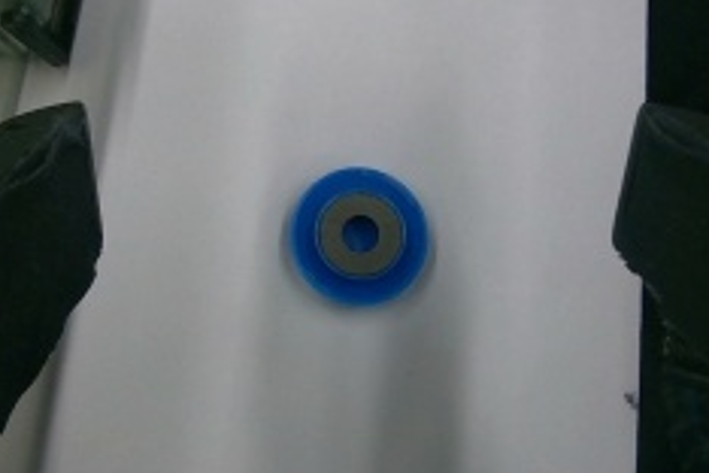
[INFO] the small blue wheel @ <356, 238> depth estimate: 5.5 inches.
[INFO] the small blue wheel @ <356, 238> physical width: 1.1 inches.
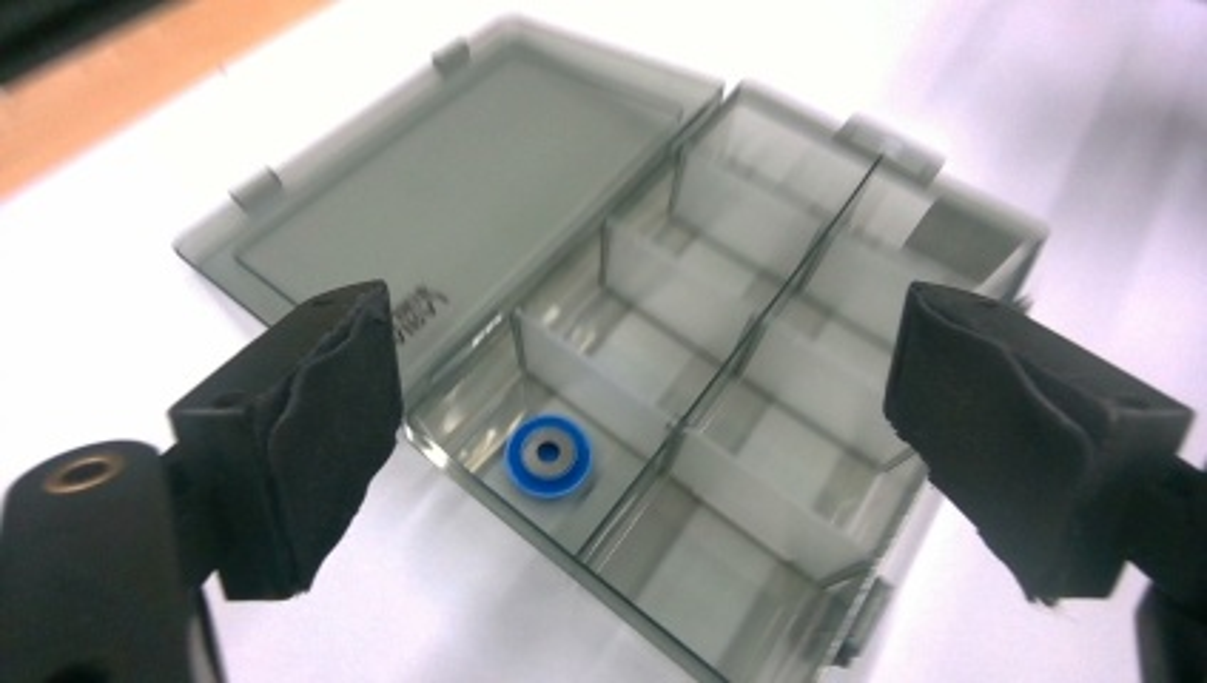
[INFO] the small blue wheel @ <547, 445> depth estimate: 8.3 inches.
